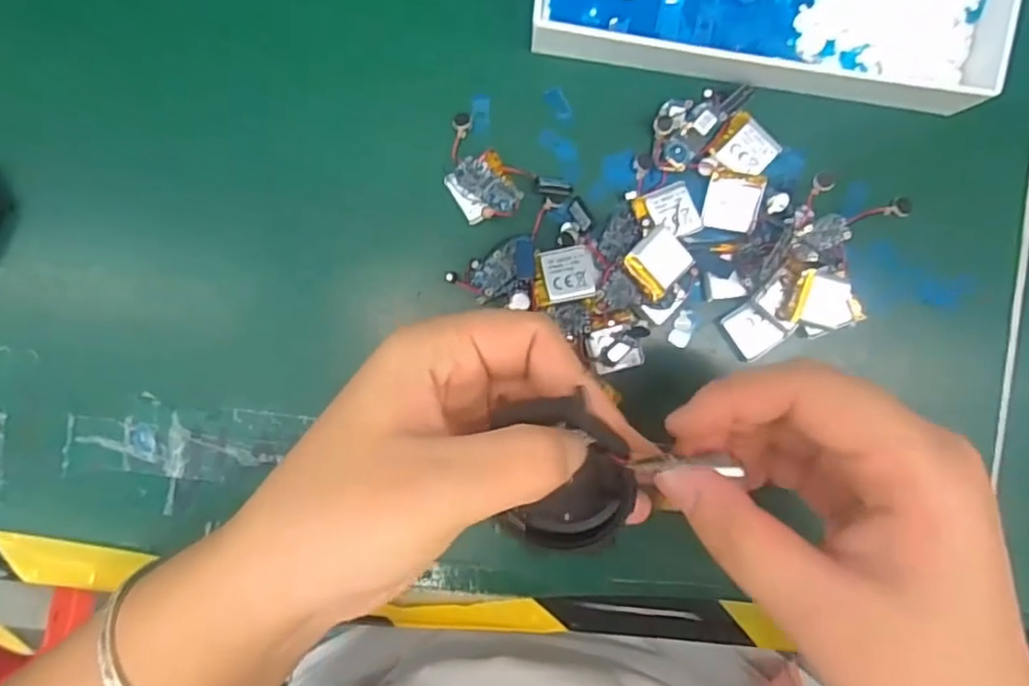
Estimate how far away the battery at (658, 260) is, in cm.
24.4
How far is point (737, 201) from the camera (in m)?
0.249
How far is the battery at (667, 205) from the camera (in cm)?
25.2
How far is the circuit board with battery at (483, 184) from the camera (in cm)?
24.7
